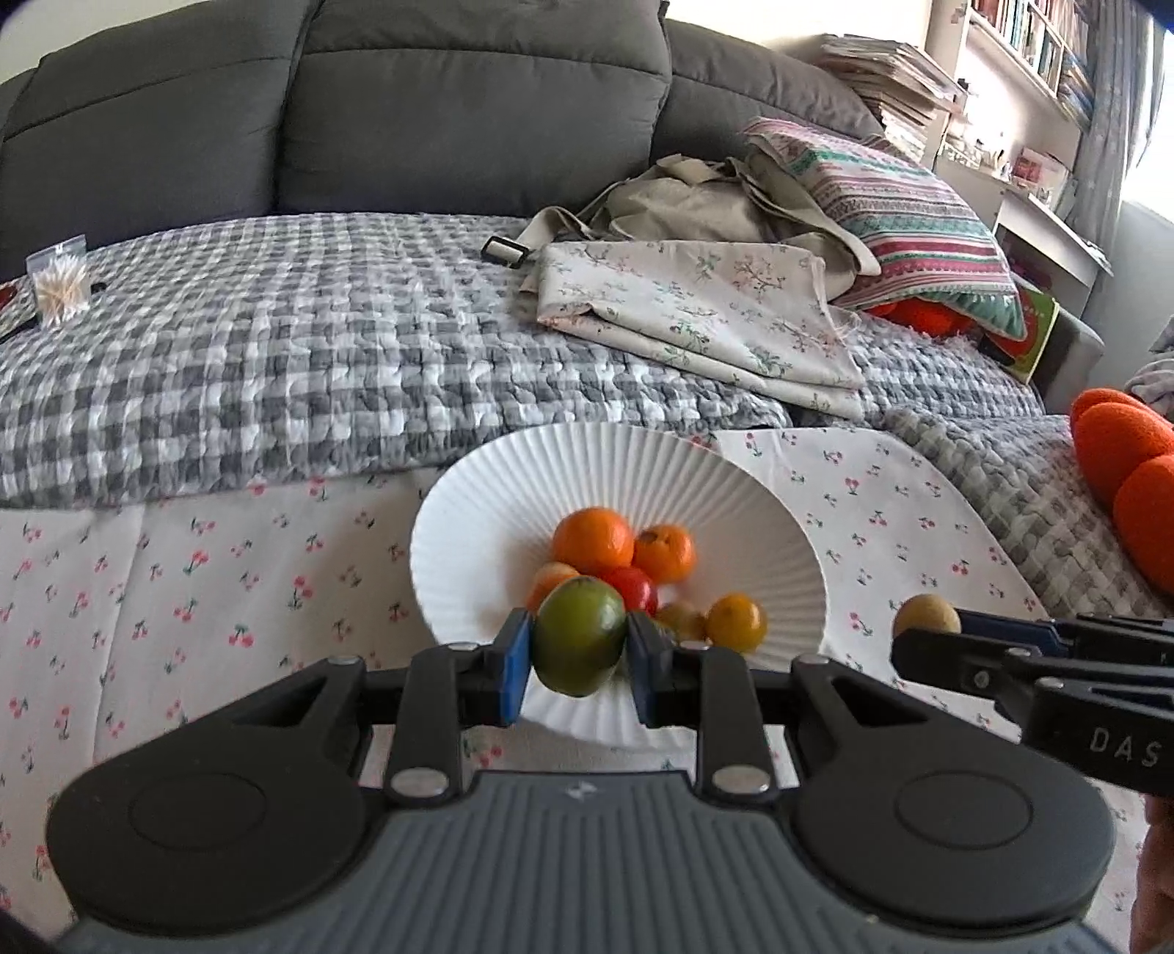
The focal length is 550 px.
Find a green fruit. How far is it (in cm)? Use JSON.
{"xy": [580, 635], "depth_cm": 13.6}
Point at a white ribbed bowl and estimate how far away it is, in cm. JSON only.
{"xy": [624, 470], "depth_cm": 34.0}
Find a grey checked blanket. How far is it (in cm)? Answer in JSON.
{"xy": [294, 346], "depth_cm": 33.2}
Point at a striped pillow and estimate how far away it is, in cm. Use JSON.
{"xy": [903, 206], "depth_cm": 54.3}
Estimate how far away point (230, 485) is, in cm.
29.6
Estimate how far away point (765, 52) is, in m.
0.76
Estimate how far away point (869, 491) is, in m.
0.39
